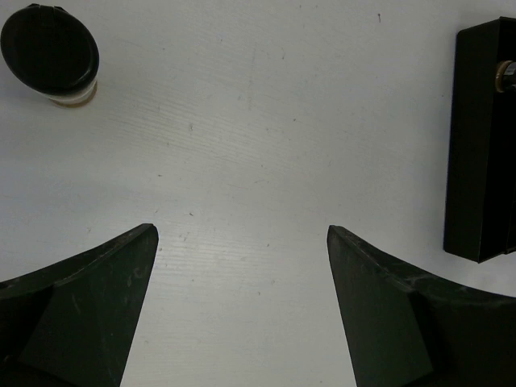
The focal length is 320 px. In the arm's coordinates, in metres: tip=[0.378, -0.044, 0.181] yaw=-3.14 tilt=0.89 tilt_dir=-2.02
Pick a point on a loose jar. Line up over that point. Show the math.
Loose jar: pixel (50, 52)
Going straight down, the gripper lands at: (165, 197)
Gap right in the image ≈ -0.076 m
Gap up in the image ≈ 0.085 m
Image right, in the arm's axes = (cos(yaw), sin(yaw)) = (cos(-3.14), sin(-3.14)) = (-1.000, -0.002)
Image up, in the arm's axes = (-sin(yaw), cos(yaw)) = (0.002, -1.000)
Move = gap right · image right + gap up · image up = -0.076 · (-1.000, -0.002) + 0.085 · (0.002, -1.000) = (0.076, -0.085) m
New position = tip + move = (0.378, -0.044) + (0.076, -0.085) = (0.454, -0.129) m
Length of the move = √(0.076² + (-0.085)²) = 0.114 m
Already lined up (within 0.02 m)? 0.114 ≥ 0.02, so no
